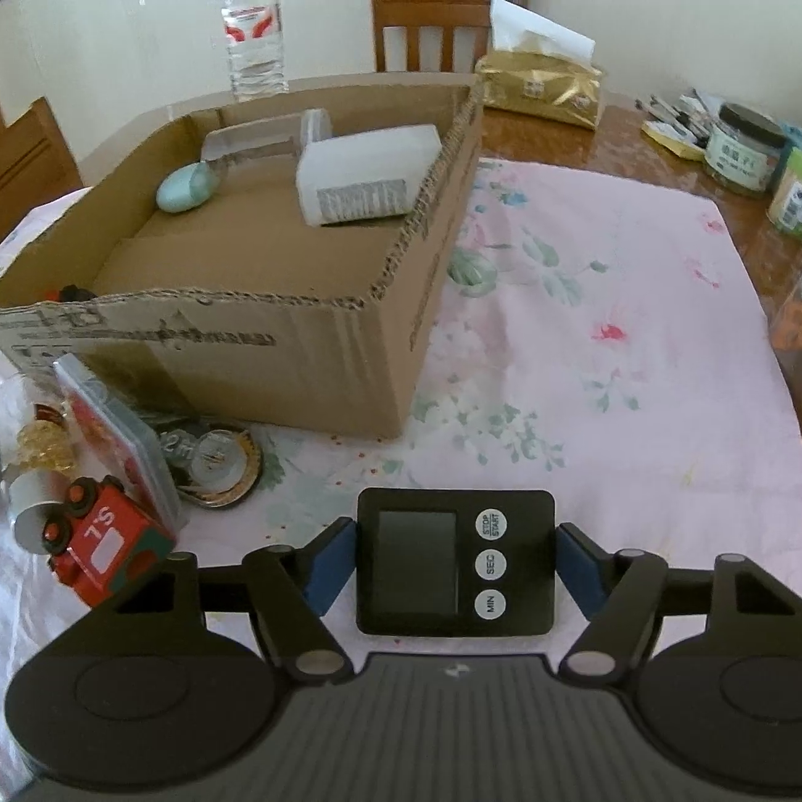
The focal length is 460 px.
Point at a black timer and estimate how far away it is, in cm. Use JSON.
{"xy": [446, 564], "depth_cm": 13.0}
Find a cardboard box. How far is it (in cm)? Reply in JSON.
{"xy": [231, 307], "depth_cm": 12.5}
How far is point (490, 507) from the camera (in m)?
0.137
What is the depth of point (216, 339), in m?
0.138
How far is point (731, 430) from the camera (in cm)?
20.0
